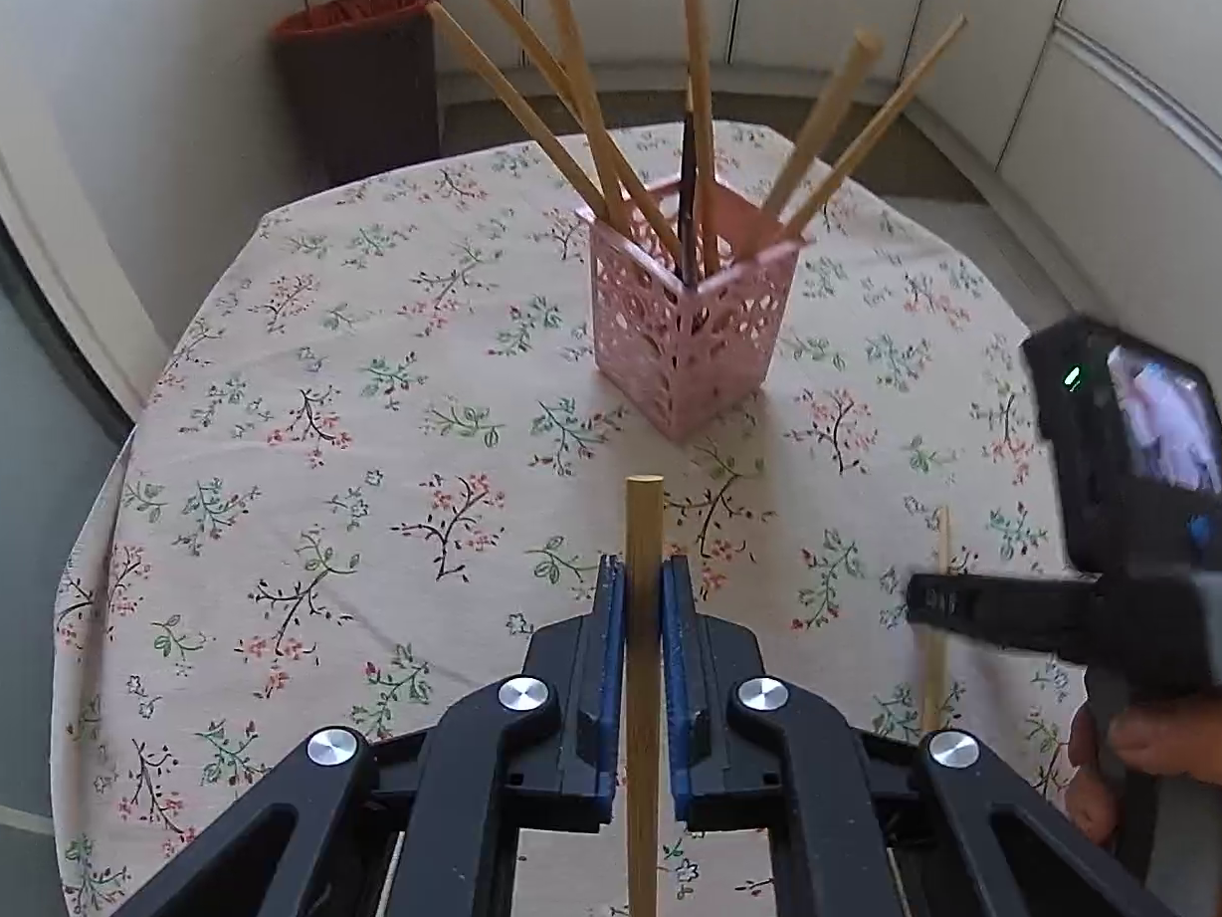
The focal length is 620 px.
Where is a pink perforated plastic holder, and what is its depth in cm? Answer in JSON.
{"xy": [684, 351], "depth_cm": 26.3}
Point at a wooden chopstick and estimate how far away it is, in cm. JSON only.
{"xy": [700, 121], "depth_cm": 24.7}
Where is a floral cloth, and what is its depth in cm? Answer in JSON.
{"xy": [374, 463], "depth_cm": 28.9}
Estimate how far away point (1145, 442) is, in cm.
12.6
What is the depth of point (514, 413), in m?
0.314
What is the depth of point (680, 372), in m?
0.273
